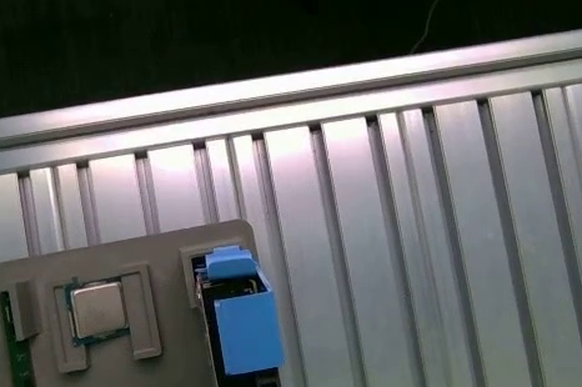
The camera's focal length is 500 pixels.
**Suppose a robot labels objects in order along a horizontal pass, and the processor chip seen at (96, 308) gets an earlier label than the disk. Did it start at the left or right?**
left

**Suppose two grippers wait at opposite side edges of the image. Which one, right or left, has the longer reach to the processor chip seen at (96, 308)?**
right

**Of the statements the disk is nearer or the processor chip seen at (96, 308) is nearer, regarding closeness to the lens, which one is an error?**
the processor chip is nearer

